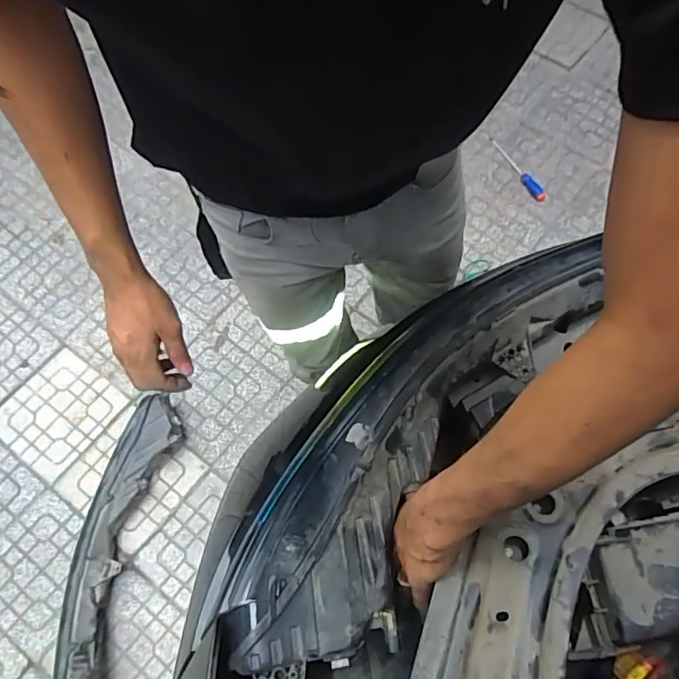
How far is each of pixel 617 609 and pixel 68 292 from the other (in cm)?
159.3

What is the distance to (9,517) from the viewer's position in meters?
1.33

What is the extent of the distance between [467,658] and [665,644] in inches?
11.63

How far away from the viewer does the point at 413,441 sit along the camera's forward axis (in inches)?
21.59

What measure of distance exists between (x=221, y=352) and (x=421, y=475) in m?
1.05

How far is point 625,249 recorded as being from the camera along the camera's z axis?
0.26 metres

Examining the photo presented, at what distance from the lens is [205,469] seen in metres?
1.36

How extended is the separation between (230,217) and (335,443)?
274 mm

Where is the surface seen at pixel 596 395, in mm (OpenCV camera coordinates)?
(149, 33, 285)

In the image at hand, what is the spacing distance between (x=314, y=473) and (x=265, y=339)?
1.02 metres

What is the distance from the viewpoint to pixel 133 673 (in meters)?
1.14

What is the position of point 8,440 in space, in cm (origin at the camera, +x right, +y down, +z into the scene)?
(-85.6, 27.7, 142.7)

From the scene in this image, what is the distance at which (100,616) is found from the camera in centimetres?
116.5

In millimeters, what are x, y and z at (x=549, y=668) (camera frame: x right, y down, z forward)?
(183, 288, 406)

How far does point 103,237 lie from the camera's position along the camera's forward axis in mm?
552

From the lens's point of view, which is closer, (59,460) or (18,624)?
(18,624)

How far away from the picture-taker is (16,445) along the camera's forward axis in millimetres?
1420

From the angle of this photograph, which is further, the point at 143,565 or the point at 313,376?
the point at 143,565

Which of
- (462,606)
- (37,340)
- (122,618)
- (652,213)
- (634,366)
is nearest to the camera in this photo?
(652,213)

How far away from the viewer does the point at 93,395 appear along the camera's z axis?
147.0cm

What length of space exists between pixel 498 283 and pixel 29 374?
4.486 ft

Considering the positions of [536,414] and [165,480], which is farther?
[165,480]

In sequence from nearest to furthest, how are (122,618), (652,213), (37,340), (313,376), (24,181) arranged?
(652,213), (313,376), (122,618), (37,340), (24,181)
